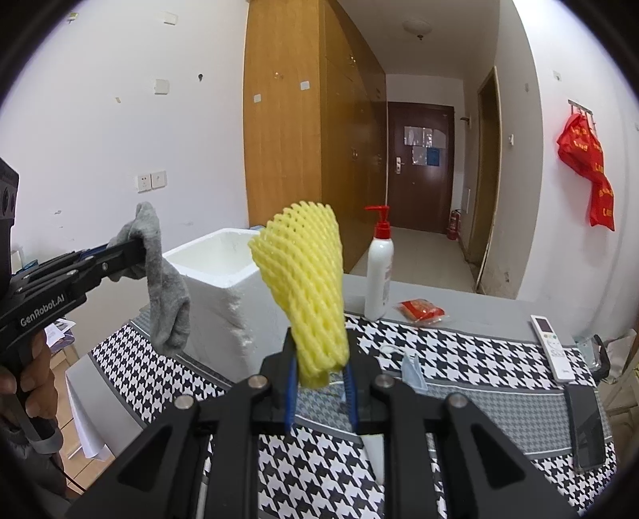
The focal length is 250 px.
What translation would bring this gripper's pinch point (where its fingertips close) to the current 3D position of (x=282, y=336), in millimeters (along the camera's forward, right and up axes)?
(198, -52, -53)

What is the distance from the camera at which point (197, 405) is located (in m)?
0.066

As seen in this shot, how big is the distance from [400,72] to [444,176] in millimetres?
1797

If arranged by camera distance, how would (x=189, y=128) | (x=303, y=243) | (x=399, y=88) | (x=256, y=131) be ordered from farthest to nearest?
(x=399, y=88) > (x=256, y=131) > (x=189, y=128) > (x=303, y=243)

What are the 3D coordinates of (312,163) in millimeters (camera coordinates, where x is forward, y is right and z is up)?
(1387, -42, 657)

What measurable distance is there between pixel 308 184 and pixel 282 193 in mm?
205

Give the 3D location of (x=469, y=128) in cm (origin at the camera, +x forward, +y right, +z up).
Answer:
(239.8, 199.6, 190.9)

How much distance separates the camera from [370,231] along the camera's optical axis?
9.589 ft

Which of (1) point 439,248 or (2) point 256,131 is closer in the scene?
(2) point 256,131

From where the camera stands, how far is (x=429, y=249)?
2.876 m

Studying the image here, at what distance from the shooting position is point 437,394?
27.0 centimetres

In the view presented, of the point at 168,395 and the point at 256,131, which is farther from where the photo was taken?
the point at 256,131

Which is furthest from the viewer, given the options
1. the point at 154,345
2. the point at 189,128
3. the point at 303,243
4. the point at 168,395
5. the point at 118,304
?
the point at 189,128

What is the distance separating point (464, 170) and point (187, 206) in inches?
140.27

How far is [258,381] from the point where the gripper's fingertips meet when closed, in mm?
56

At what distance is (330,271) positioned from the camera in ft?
0.387

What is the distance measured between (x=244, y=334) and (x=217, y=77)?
1.649 meters

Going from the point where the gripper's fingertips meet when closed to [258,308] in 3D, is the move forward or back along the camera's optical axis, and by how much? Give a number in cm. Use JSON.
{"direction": "forward", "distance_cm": 13.7}

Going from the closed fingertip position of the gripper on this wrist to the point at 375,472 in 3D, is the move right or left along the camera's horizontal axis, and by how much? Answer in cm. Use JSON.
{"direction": "right", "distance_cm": 5.6}

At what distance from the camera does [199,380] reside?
299mm

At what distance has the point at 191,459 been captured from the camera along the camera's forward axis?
47 millimetres

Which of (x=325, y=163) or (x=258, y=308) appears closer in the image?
(x=258, y=308)

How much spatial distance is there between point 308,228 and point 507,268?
5.542ft

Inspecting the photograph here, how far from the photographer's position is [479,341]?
13.77 inches

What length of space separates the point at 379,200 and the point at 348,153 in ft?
4.960

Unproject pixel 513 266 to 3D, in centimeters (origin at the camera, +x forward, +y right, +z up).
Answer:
(116.8, 120.3, 3.0)

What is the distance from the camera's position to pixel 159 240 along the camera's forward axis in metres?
0.142
